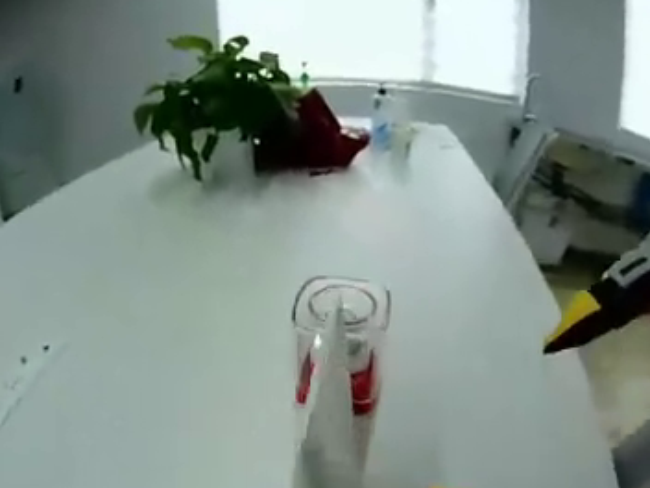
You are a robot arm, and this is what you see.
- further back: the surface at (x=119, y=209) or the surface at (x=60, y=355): the surface at (x=119, y=209)
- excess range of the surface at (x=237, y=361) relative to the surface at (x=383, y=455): 9.3 centimetres
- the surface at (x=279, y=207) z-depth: 71.1 centimetres
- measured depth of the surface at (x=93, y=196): 86.0 centimetres
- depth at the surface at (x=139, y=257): 55.2 centimetres
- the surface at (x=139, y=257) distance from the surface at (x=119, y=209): 27.6 centimetres
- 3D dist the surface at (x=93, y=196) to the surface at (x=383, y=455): 91.2 centimetres
